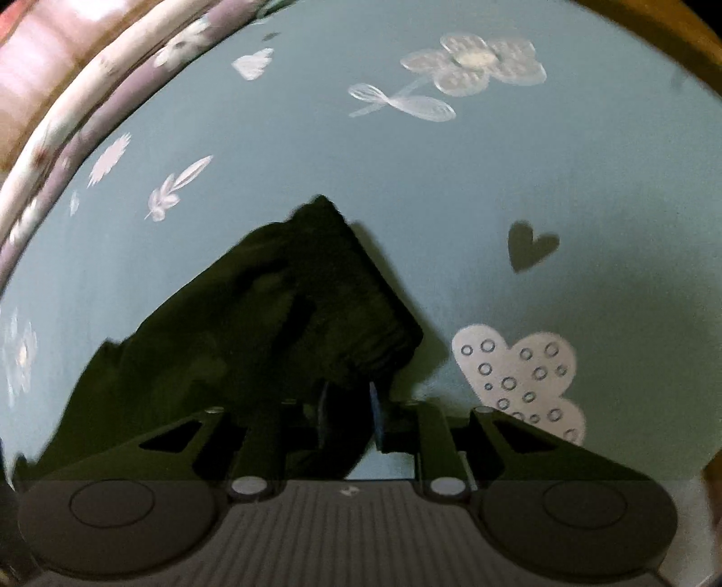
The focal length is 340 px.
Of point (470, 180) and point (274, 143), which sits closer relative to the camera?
point (470, 180)

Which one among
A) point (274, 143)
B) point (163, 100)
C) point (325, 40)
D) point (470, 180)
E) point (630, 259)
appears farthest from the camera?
point (163, 100)

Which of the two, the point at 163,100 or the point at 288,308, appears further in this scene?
the point at 163,100

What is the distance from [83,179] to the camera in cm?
54.7

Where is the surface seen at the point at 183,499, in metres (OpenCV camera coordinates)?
(-0.032, 0.035, 0.048)

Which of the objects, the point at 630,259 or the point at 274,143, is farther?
the point at 274,143

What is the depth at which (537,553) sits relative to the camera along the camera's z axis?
3.6 centimetres

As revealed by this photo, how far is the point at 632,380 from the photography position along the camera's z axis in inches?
5.71

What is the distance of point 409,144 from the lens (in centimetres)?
24.6

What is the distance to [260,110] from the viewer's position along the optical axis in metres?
0.339

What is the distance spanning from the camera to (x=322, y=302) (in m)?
0.182

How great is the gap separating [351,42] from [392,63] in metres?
0.105

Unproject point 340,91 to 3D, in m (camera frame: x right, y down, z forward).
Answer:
(-0.018, -0.230, 0.301)

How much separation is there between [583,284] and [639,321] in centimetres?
4.6

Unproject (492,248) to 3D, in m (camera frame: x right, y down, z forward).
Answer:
(0.086, -0.039, 0.199)

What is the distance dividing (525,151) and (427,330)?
158mm

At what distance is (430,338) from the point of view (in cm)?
19.4

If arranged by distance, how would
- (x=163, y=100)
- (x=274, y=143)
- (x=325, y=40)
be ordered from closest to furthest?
(x=274, y=143) → (x=325, y=40) → (x=163, y=100)

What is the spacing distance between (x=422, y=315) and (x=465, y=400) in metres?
0.057

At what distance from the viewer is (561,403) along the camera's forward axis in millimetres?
158

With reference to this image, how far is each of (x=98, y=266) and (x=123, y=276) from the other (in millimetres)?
98

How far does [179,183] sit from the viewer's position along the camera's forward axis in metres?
0.349

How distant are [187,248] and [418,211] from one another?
22.3 cm
